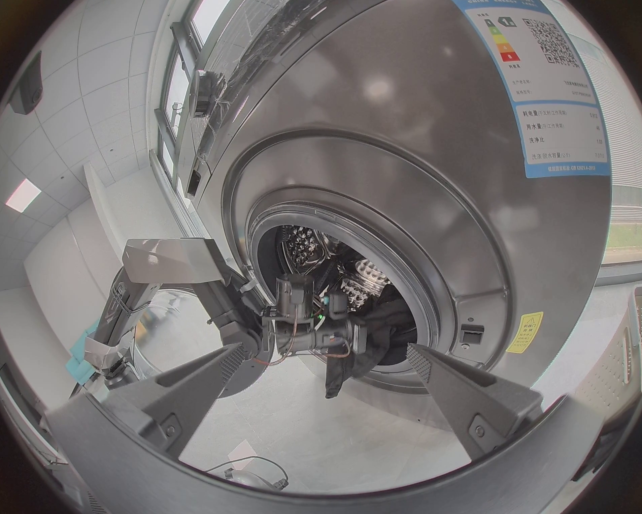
[request] Estimate the distance between the camera and the spot at pixel (308, 150). Reply in plain English.
[reply] Seen from the camera, the spot at pixel (308, 150) lies at a depth of 12.2 centimeters.
[request] Find the depth of the spot at pixel (412, 409). Reply in plain English.
[reply] In camera coordinates, the spot at pixel (412, 409) has a depth of 28.3 centimeters.
[request] The spot at pixel (393, 141) vs the spot at pixel (233, 145), which is nearer the lens? Reply in plain English.
[reply] For the spot at pixel (393, 141) versus the spot at pixel (233, 145), closer to the camera is the spot at pixel (393, 141).
[request] distance camera the spot at pixel (256, 249)
Reply in plain English.
[reply] Measured from the camera, the spot at pixel (256, 249) is 27.9 centimeters away.
[request] distance from the spot at pixel (412, 409) to the spot at pixel (393, 141)? Reply in plain English.
[reply] Between the spot at pixel (412, 409) and the spot at pixel (393, 141), the distance is 47.8 centimeters.
[request] What is the distance between the camera and the spot at pixel (324, 191)? Reply in plain English.
[reply] The camera sees the spot at pixel (324, 191) at a depth of 14.2 centimeters.
[request] If I'm looking through this camera, how far away is the spot at pixel (419, 155)? Reply in plain English.
[reply] From where the picture was taken, the spot at pixel (419, 155) is about 8.1 centimeters away.
[request] distance between the spot at pixel (324, 191) and the spot at pixel (308, 150)? Reply in plain English.
[reply] The distance separating the spot at pixel (324, 191) and the spot at pixel (308, 150) is roughly 3.6 centimeters.
